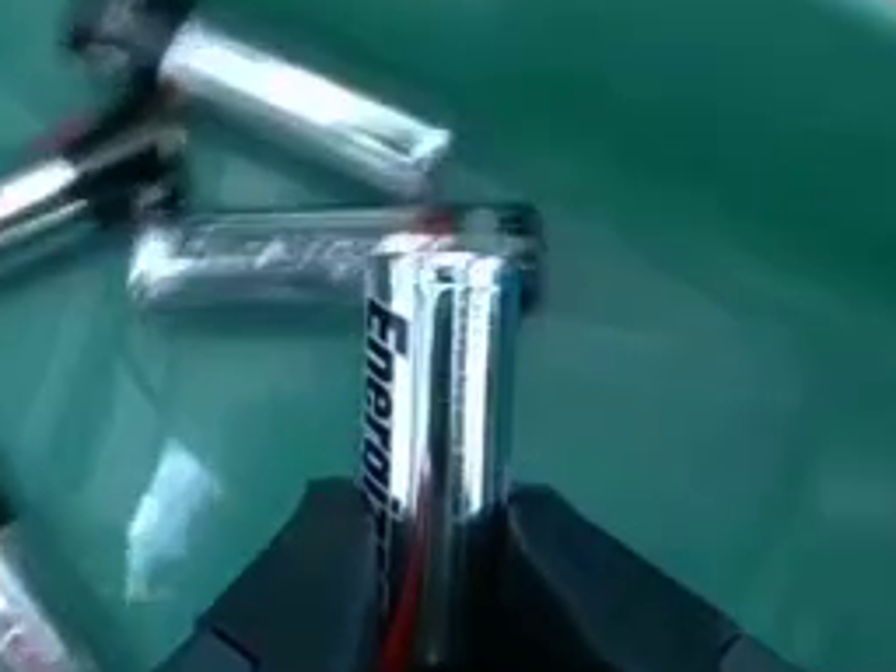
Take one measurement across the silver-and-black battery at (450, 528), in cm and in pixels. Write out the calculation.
Actual span ≈ 1.1 cm
Endpoints: (372, 526), (502, 530)
Apparent span = √((502 − 372)² + (530 − 526)²) = 130 px
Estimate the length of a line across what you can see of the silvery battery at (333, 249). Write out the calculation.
Actual span ≈ 1.2 cm
Endpoints: (333, 209), (334, 307)
Apparent span = √((334 − 333)² + (307 − 209)²) = 98 px
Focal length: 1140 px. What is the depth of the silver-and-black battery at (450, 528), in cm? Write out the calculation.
Depth = focal length × actual span / apparent span = 1140 × 1.1 / 130 = 9.6 cm
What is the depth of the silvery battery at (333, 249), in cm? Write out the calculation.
Depth = focal length × actual span / apparent span = 1140 × 1.2 / 98 = 14.0 cm
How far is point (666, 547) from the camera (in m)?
0.142
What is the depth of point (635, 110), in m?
0.133
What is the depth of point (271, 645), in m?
0.072
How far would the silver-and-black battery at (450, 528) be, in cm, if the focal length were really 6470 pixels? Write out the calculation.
Depth = focal length × actual span / apparent span = 6470 × 1.1 / 130 = 54.7 cm
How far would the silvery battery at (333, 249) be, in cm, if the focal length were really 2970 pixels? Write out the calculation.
Depth = focal length × actual span / apparent span = 2970 × 1.2 / 98 = 36.4 cm
